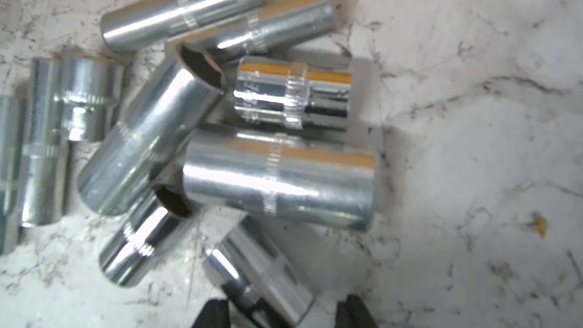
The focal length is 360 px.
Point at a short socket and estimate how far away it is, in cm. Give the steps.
Pixel: (261, 290)
Endpoints: (222, 238), (300, 323)
Span in pixels = sqrt((300 - 222)**2 + (323 - 238)**2) = 115 px
Real span ~ 2.9 cm
Distance = focal length * real span / span in pixels = 360 * 2.9 / 115 = 9.1 cm
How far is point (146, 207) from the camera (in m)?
0.099
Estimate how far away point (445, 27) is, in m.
0.098
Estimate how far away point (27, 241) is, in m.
0.118
